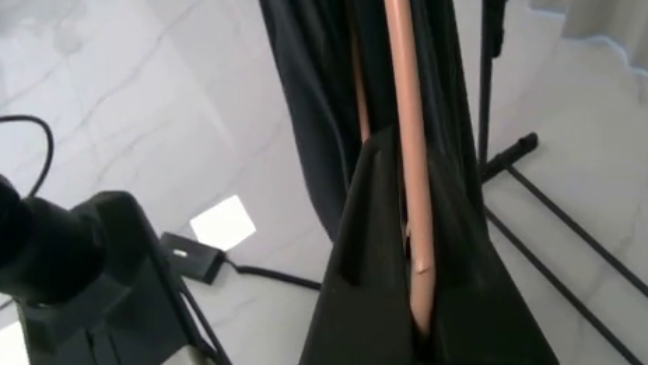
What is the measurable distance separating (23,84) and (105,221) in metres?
1.959

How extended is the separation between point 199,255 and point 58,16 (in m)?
1.749

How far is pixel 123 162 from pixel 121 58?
0.602 m

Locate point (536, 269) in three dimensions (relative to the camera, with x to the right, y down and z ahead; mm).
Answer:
(523, 214, 1086)

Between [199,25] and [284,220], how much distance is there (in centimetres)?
107.8

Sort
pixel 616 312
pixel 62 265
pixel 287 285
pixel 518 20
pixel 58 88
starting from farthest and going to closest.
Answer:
pixel 58 88 → pixel 518 20 → pixel 287 285 → pixel 616 312 → pixel 62 265

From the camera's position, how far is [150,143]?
1.628 meters

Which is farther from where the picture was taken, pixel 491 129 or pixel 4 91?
pixel 4 91

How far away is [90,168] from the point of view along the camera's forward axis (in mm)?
1631

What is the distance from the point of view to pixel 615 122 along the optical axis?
1.247 meters

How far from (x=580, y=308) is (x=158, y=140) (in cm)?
138.9

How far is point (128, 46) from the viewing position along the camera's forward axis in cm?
198.5

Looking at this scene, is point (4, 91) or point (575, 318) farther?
point (4, 91)

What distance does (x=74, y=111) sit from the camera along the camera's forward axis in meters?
1.837

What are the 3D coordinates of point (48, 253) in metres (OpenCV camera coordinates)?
(-0.240, 0.062, 0.414)

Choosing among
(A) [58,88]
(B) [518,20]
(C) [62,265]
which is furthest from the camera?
(A) [58,88]

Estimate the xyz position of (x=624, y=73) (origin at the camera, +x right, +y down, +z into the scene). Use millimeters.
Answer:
(943, -341, 1323)

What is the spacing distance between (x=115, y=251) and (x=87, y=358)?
9.8cm

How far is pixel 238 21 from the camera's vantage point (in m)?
1.893

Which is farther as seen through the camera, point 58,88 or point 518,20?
point 58,88

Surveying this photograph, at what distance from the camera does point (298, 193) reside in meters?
1.361

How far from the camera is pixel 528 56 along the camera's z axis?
4.778 feet

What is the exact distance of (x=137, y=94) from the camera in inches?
70.62
